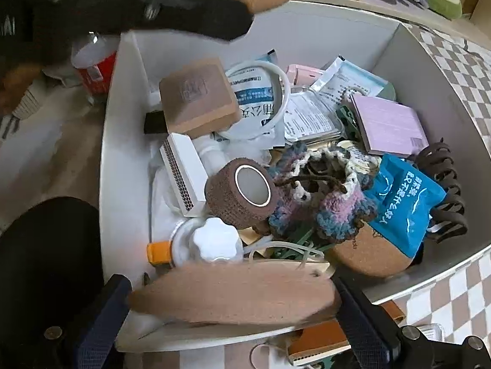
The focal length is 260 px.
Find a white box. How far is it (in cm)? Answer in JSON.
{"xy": [309, 34], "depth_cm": 23.5}
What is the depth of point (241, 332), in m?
0.108
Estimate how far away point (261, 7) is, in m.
0.083
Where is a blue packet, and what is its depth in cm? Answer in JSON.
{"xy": [403, 194], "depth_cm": 17.2}
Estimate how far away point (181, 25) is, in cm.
7.2
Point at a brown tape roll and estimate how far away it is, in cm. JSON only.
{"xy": [241, 194], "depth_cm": 15.8}
